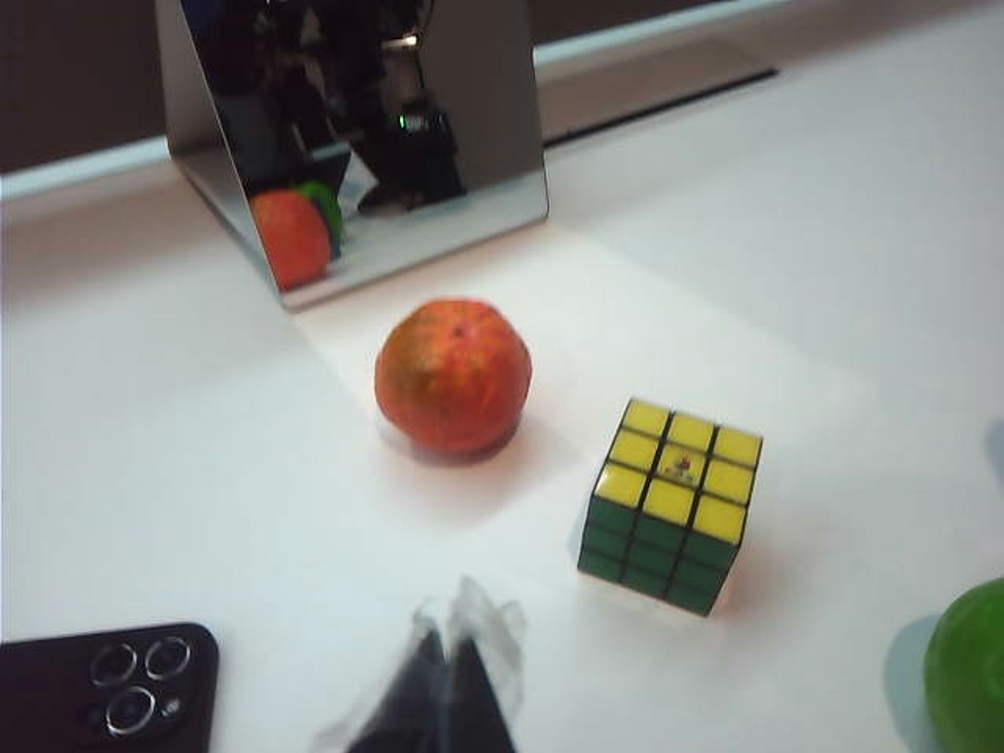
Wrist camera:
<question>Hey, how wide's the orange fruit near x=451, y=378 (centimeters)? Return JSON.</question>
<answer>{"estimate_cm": 7.1}</answer>
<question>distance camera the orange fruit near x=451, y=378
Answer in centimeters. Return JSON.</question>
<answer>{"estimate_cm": 30.8}</answer>
